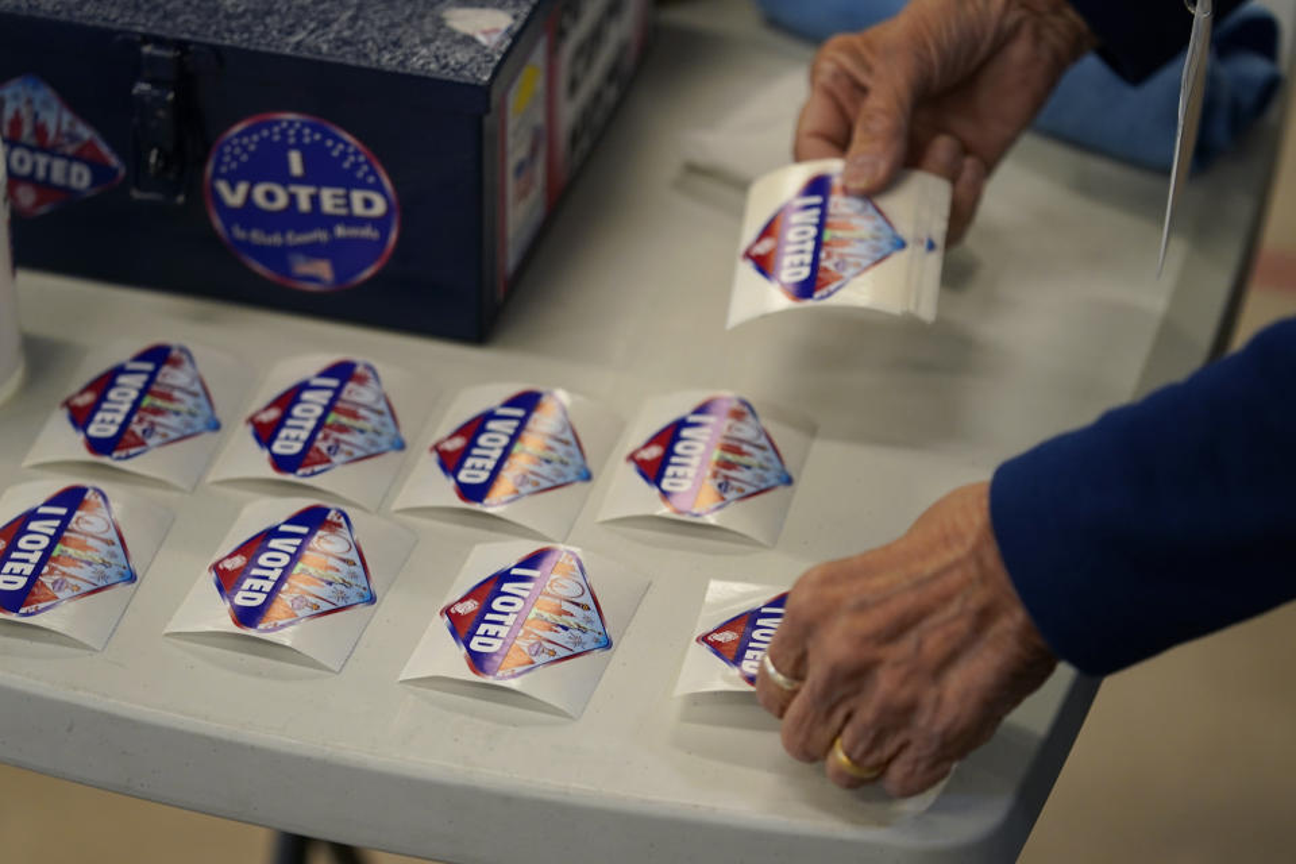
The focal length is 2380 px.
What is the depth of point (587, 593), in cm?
80.6
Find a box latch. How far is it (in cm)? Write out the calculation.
Pixel: (158, 126)
Edges: (157, 43), (159, 200)
Apparent size = sqrt((159 - 157)^2 + (200 - 43)^2) = 157 px
Actual size ≈ 5.8 cm
Depth = focal length * actual size / apparent size = 2380 * 5.8 / 157 = 87.9 cm
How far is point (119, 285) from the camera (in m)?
0.943
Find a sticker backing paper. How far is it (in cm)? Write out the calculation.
Pixel: (531, 623)
Edges: (415, 650), (641, 598)
Apparent size = sqrt((641 - 415)^2 + (650 - 598)^2) = 232 px
Actual size ≈ 7.8 cm
Depth = focal length * actual size / apparent size = 2380 * 7.8 / 232 = 80.0 cm
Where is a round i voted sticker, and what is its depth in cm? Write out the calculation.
Pixel: (301, 201)
Edges: (213, 146), (389, 257)
Apparent size = sqrt((389 - 213)^2 + (257 - 146)^2) = 208 px
Actual size ≈ 7.8 cm
Depth = focal length * actual size / apparent size = 2380 * 7.8 / 208 = 89.2 cm
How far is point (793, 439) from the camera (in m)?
0.882
